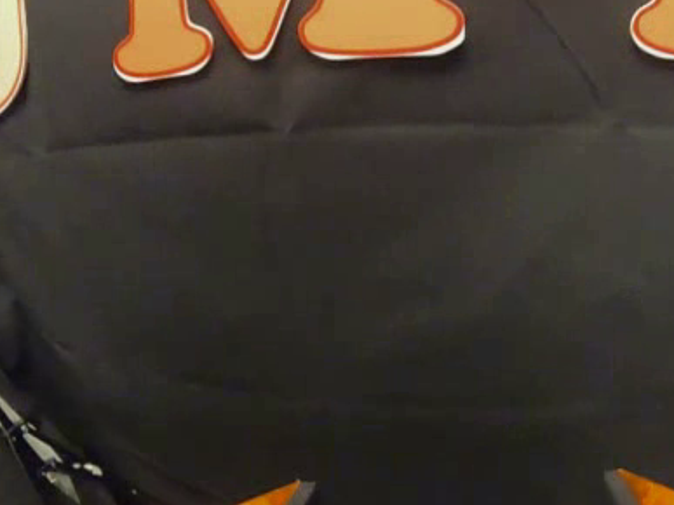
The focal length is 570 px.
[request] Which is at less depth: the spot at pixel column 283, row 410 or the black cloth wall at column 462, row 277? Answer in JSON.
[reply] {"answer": "black cloth wall at column 462, row 277"}
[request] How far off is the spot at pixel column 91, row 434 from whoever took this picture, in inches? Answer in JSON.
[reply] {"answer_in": 41.8}
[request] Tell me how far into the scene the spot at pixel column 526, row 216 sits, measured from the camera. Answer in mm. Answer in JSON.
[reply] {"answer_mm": 531}
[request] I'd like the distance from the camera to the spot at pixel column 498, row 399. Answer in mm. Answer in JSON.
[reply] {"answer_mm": 645}
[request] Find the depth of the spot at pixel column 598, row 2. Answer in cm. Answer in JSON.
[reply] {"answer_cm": 42.8}
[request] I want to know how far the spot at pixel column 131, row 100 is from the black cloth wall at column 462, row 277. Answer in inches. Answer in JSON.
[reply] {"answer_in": 17.0}
